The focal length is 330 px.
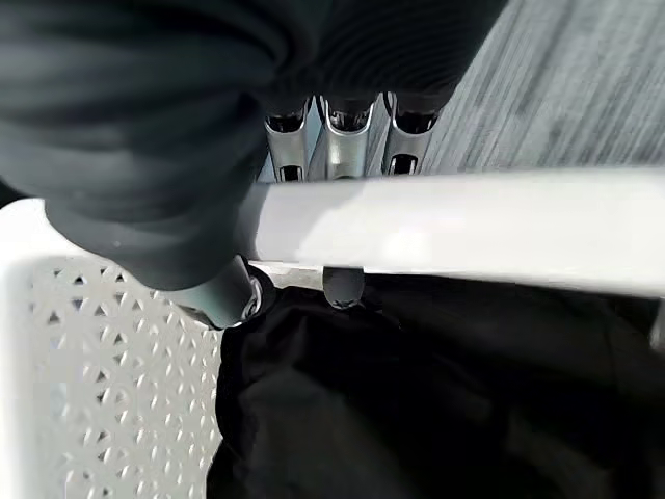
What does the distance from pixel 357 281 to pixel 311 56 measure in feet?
0.22

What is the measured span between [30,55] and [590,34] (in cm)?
63.1

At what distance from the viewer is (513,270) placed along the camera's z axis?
7.4 centimetres

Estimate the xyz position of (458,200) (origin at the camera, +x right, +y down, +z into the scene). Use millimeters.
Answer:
(32, -14, 74)

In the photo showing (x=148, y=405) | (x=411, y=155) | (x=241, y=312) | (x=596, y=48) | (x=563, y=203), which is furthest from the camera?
(x=596, y=48)

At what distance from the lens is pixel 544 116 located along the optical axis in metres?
0.47

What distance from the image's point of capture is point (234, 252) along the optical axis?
0.08 meters

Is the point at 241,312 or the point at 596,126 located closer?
the point at 241,312

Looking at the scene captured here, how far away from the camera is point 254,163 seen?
0.229 feet

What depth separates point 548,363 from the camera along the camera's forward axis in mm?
189

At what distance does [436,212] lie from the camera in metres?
0.08

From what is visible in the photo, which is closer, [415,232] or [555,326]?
[415,232]

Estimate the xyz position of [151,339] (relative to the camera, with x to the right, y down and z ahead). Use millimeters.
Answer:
(-87, 40, 171)

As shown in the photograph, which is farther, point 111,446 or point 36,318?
point 111,446

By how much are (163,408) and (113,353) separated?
54 mm

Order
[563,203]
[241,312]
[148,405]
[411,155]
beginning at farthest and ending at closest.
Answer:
1. [148,405]
2. [411,155]
3. [241,312]
4. [563,203]

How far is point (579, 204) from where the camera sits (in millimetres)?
66

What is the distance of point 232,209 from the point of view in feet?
0.23

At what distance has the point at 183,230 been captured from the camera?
64 mm

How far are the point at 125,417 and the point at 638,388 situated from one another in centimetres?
26.3

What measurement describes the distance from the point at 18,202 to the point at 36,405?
7.2 centimetres

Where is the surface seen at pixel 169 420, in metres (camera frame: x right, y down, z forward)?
(-0.085, 0.091, 0.189)

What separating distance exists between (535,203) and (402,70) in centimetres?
3.9
